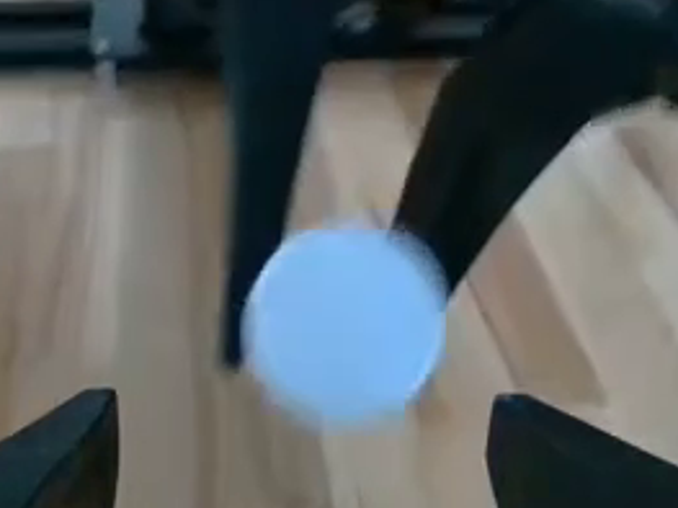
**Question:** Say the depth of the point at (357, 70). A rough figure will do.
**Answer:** About 59 centimetres from the camera.

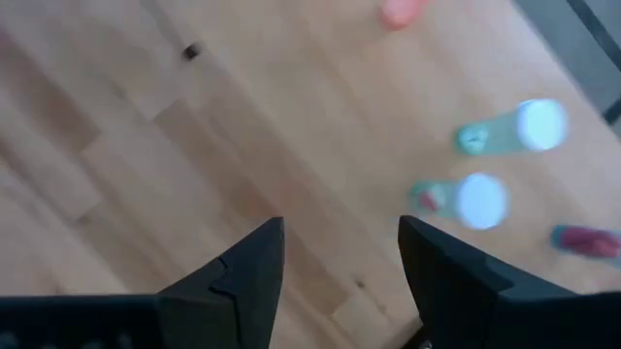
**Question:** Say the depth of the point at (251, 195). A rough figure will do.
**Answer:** About 34 centimetres from the camera.

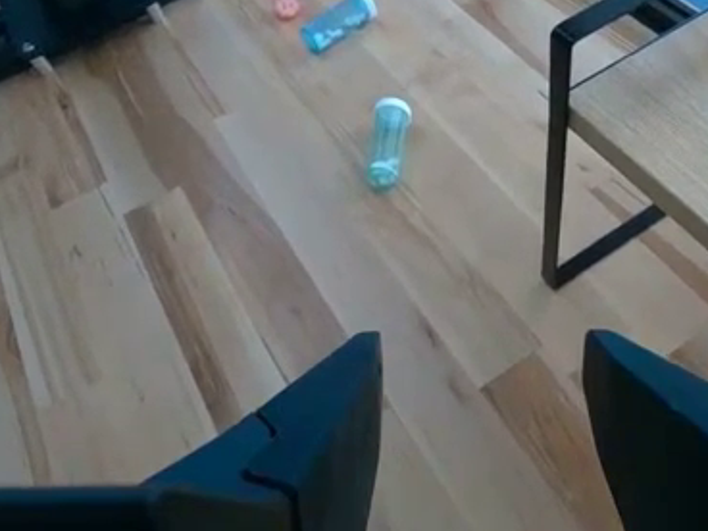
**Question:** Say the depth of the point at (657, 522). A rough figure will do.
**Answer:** About 8 centimetres from the camera.

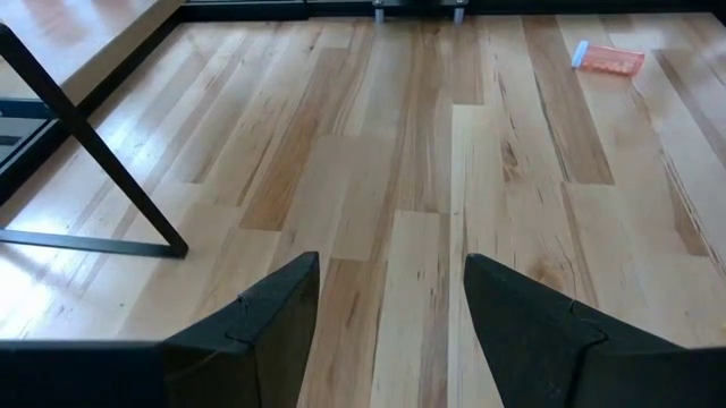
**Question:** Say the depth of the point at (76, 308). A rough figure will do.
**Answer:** About 26 centimetres from the camera.

